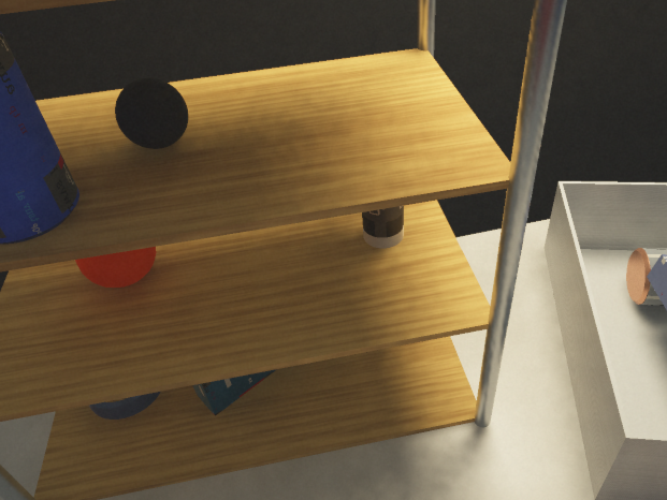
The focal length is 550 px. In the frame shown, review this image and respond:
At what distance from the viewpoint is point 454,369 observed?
66.4 centimetres

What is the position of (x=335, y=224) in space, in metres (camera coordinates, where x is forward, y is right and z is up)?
(0.636, 0.003, 0.029)

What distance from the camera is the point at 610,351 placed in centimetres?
66.7

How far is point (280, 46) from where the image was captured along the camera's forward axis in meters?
0.897

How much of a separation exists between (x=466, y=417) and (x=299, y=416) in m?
0.189

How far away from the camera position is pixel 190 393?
67.6 centimetres

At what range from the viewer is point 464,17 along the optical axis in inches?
36.22

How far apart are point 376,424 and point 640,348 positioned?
1.117ft

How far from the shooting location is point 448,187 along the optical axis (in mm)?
401

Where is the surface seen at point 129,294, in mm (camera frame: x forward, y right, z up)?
(581, -209, -46)

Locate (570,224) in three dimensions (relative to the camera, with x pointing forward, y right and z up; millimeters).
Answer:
(672, 293, 31)

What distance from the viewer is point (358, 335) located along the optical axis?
51.2 centimetres

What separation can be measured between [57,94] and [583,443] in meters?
0.882

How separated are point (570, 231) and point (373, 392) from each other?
30.9 cm

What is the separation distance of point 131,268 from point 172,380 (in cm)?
12.8

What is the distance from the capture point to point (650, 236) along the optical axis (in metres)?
0.772

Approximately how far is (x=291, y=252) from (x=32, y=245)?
26.8cm

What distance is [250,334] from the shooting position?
525 mm
